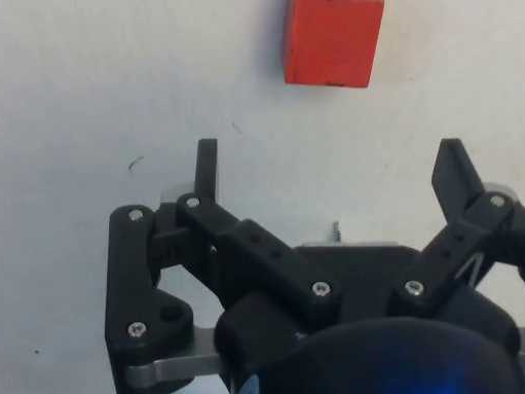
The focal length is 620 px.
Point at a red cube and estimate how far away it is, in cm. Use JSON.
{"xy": [334, 19], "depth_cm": 33.9}
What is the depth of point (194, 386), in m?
0.574
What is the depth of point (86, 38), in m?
0.395
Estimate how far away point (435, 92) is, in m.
0.417
